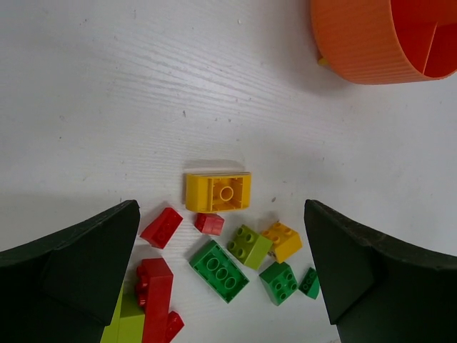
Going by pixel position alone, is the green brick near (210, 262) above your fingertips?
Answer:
No.
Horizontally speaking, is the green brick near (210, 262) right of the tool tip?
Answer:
No.
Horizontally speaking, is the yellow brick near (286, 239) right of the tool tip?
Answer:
Yes.
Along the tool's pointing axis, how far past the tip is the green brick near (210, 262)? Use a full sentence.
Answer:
The remaining forward travel before the fingers are even with the green brick near (210, 262) is 0.022 metres.
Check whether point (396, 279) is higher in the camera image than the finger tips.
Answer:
No.
